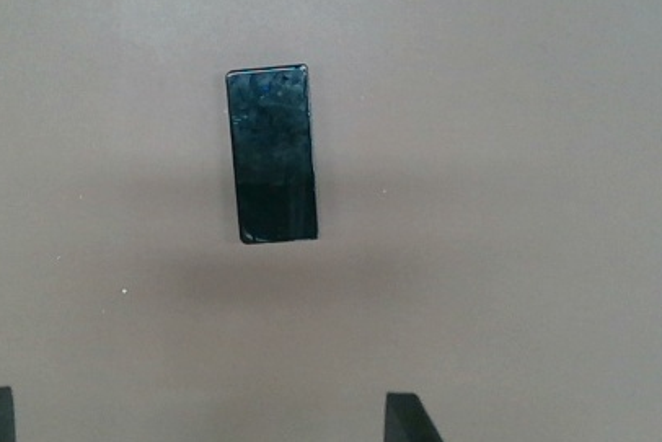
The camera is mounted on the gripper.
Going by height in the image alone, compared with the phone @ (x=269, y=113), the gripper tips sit lower.
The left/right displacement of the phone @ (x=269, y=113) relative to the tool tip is 3.5 cm right.
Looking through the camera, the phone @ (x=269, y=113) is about 55.6 cm away.
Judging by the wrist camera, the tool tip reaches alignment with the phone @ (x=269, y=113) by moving up.
